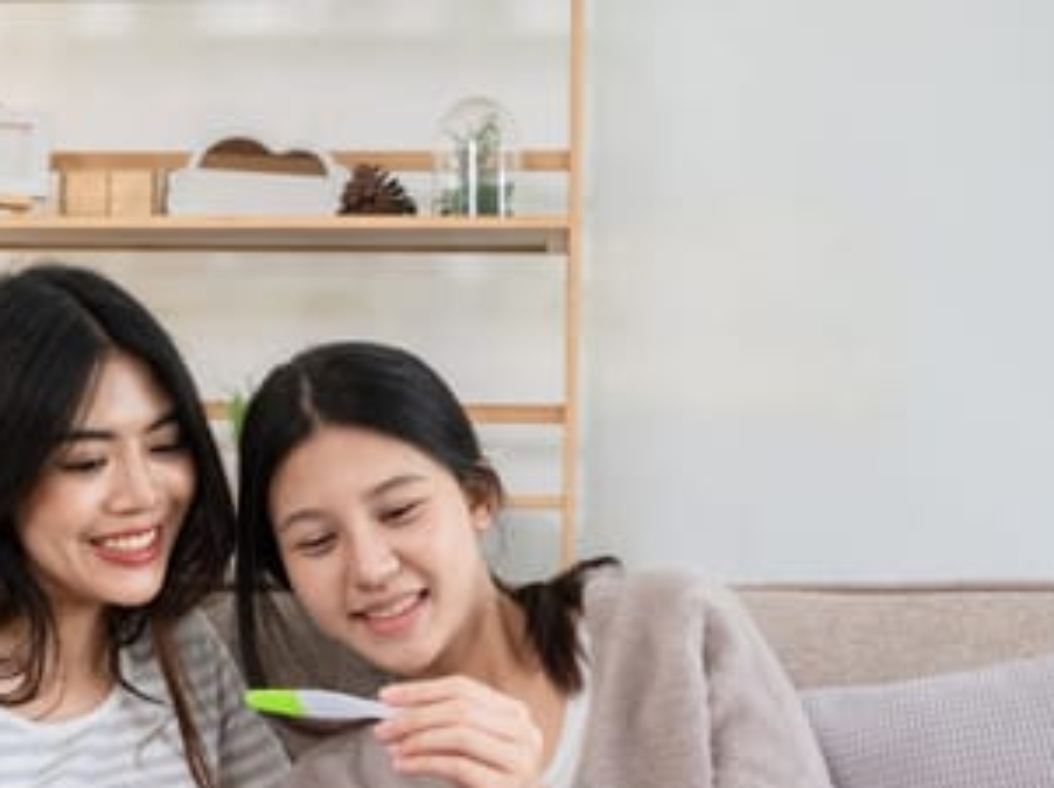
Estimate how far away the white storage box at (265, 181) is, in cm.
333.6
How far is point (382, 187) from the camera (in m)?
3.318
